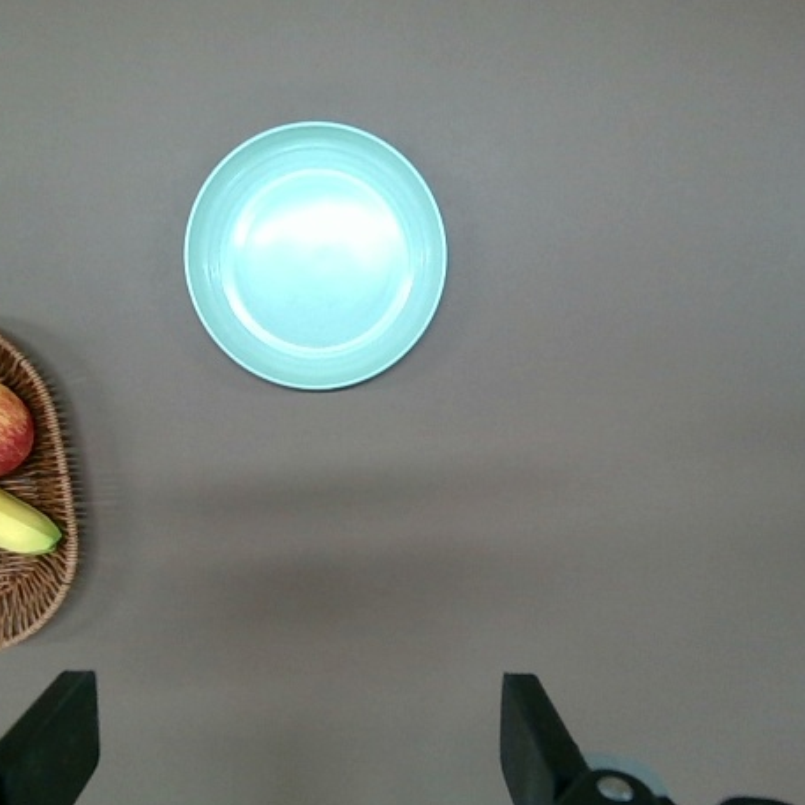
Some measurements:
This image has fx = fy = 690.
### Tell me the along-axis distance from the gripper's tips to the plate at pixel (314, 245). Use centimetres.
38.2

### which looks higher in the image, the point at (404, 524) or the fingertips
the point at (404, 524)

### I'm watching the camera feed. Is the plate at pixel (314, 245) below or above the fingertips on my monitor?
above

